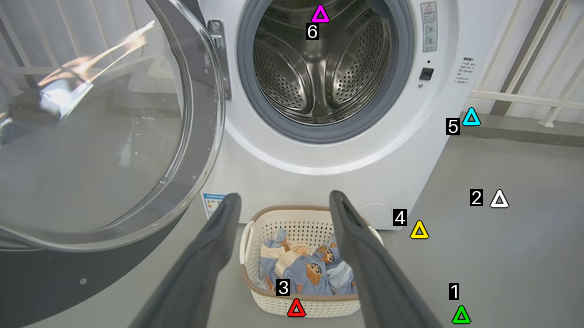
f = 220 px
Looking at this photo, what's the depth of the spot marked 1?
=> around 482 mm
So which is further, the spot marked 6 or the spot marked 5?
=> the spot marked 5
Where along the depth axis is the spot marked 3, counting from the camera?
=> around 417 mm
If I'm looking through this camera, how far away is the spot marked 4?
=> around 670 mm
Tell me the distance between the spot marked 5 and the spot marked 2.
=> around 689 mm
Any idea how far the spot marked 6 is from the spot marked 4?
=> around 676 mm
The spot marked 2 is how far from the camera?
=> around 791 mm
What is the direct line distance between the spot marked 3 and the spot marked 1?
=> around 380 mm
